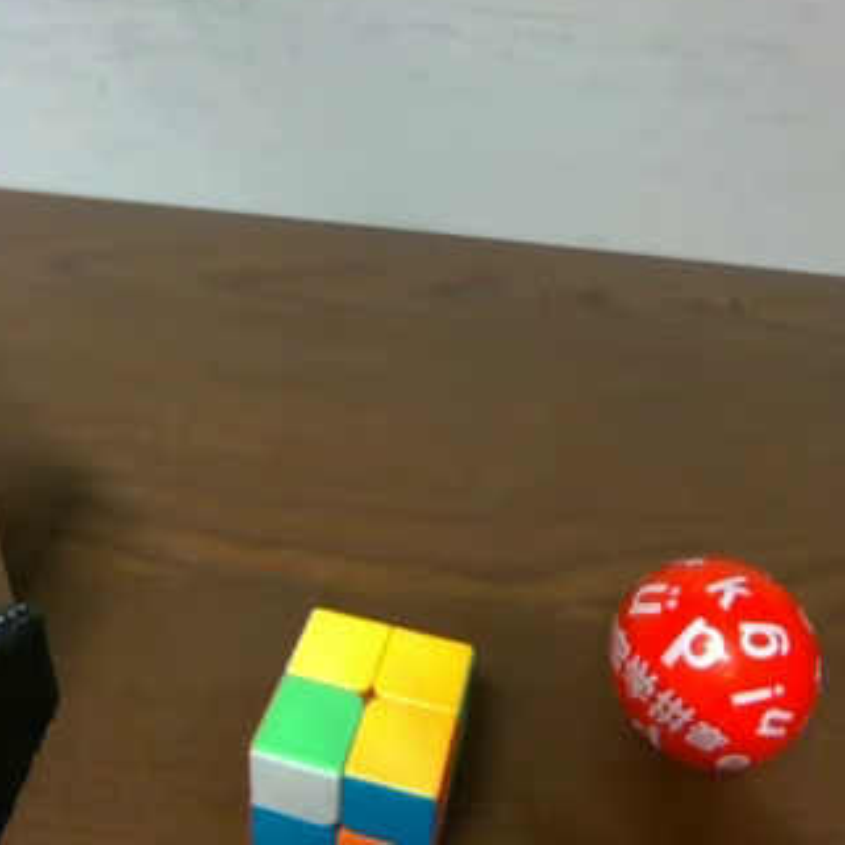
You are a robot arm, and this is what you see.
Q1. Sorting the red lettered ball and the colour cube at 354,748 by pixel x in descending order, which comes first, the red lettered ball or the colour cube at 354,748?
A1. the red lettered ball

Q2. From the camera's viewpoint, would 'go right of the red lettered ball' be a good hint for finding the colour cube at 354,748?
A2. no

